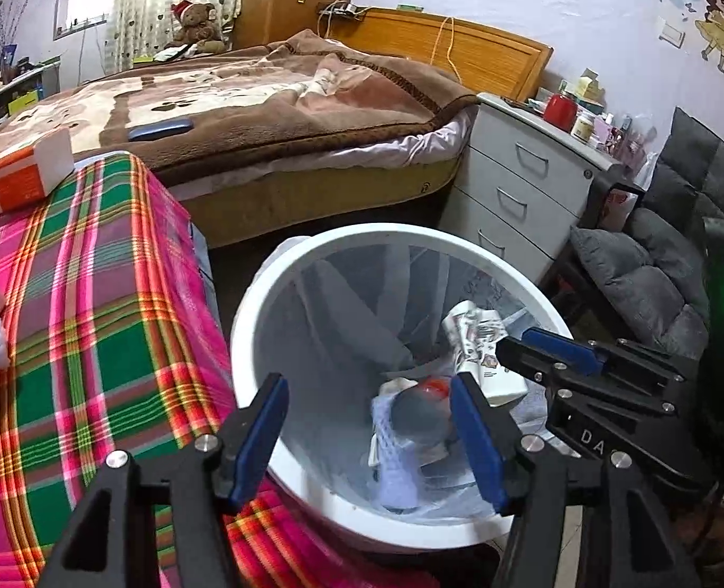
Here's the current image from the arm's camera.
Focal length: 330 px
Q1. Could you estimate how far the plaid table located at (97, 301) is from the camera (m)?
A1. The plaid table located at (97, 301) sits about 0.16 m away.

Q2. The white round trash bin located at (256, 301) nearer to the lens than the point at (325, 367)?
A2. Yes.

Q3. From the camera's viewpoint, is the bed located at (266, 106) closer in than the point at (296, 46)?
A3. Yes.

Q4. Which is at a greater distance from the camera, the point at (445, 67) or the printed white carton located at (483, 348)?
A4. The point at (445, 67) is deeper.

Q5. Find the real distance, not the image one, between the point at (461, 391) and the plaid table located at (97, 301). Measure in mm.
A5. ~220 mm

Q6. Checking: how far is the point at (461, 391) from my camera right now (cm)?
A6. 11 cm.

